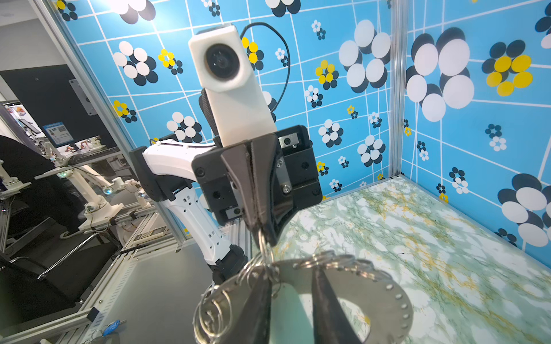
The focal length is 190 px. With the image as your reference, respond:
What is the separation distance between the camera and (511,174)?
0.511 meters

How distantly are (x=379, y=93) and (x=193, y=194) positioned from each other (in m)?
0.771

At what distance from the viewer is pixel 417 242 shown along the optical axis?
589 mm

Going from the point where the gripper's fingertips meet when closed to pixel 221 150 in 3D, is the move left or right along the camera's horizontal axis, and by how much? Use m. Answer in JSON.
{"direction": "left", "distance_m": 0.056}

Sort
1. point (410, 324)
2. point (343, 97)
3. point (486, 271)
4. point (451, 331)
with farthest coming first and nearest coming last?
1. point (343, 97)
2. point (486, 271)
3. point (451, 331)
4. point (410, 324)

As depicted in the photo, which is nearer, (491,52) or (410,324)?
(410,324)

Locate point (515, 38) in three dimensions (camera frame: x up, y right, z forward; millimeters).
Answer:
(278, 513, 440)

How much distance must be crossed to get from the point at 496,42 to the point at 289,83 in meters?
0.560

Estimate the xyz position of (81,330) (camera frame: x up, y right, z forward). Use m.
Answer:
(-0.464, -0.636, 0.586)

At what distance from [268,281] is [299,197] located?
8.8cm

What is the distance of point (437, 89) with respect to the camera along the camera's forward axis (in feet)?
2.145

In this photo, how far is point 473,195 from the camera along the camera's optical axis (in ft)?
2.046

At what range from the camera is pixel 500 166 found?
0.532 m

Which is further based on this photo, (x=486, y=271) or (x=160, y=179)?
(x=486, y=271)

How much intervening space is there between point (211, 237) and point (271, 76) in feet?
1.726

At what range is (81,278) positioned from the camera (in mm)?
1290

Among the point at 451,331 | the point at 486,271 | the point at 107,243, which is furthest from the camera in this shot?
the point at 107,243

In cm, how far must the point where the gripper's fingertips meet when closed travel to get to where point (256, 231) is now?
2.6

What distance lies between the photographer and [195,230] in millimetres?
466

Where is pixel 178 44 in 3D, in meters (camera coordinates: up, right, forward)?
(0.356, -0.350, 0.599)

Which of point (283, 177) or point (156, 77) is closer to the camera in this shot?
point (283, 177)

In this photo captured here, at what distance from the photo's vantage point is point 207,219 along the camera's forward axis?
485mm

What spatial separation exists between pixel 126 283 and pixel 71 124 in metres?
0.561

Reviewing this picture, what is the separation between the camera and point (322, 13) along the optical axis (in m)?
0.647

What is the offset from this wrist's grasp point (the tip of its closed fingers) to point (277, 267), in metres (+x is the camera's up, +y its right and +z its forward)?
(0.000, -0.006, 0.009)

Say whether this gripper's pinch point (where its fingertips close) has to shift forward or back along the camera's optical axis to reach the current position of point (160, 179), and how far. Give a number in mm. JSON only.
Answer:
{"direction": "forward", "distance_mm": 319}

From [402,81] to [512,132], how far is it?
0.388m
